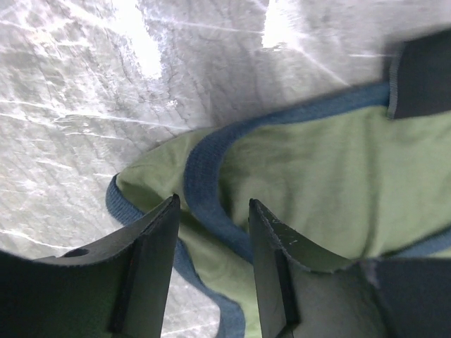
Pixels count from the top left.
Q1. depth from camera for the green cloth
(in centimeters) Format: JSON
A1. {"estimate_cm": 16.3}

